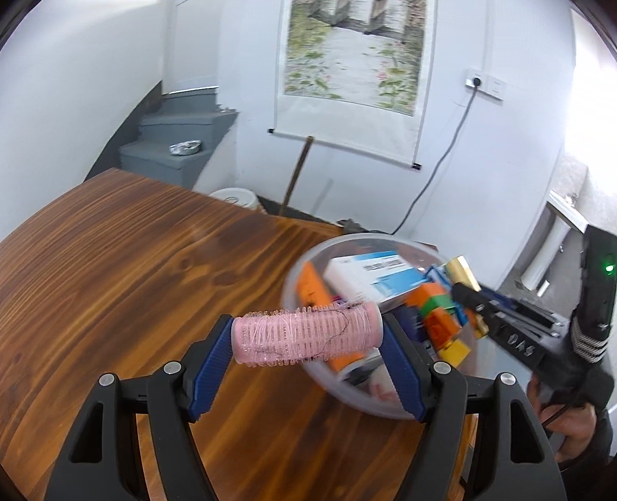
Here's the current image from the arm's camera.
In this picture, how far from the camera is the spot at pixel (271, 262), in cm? 30
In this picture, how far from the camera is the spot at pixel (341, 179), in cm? 119
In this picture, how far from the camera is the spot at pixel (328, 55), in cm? 86
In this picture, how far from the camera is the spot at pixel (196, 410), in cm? 6
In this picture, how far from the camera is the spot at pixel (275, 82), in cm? 105
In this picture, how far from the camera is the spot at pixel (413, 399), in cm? 6
